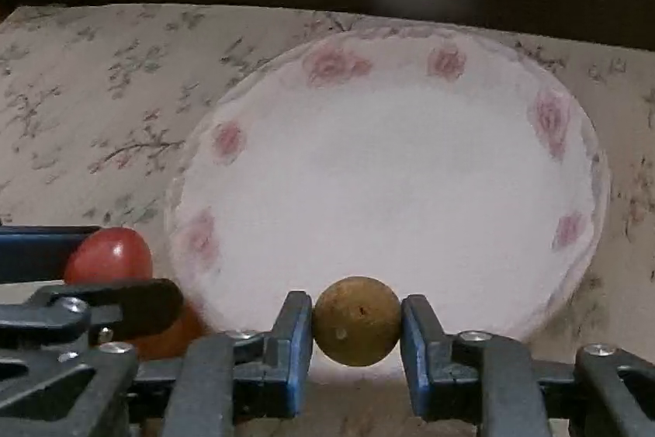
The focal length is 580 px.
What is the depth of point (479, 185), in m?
0.253
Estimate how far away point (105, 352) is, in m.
0.090
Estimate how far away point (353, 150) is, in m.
0.277
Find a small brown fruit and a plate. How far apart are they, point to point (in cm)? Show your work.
Small brown fruit: pixel (356, 322), depth: about 13.7 cm
Plate: pixel (387, 178), depth: about 26.5 cm
Difference in the image plane: about 3.7 cm
Depth difference = 26.5 - 13.7 = 12.8 cm
Total distance = sqrt(difference in the image plane^2 + depth difference^2) = sqrt(3.7^2 + 12.8^2) = 13.3 cm
